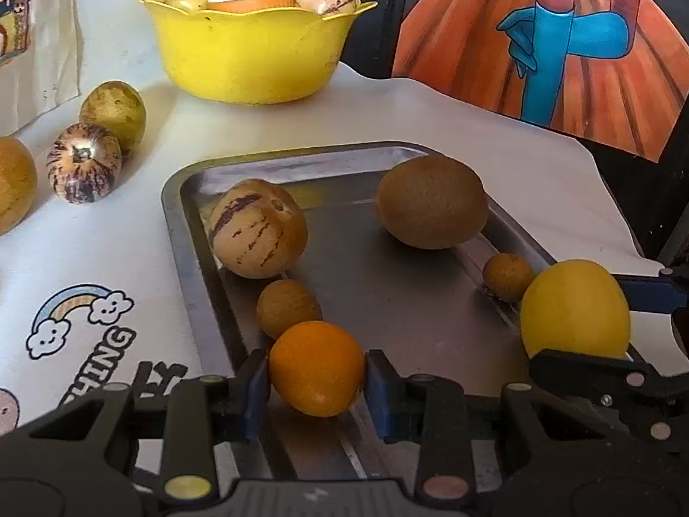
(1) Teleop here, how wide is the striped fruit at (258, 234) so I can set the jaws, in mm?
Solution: My estimate is 47 mm.
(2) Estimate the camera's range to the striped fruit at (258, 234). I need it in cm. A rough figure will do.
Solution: 19 cm from the camera.
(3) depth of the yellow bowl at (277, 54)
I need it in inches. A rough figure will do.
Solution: 13 in or so.
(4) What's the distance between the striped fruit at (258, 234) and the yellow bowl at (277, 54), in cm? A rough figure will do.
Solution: It's about 20 cm.
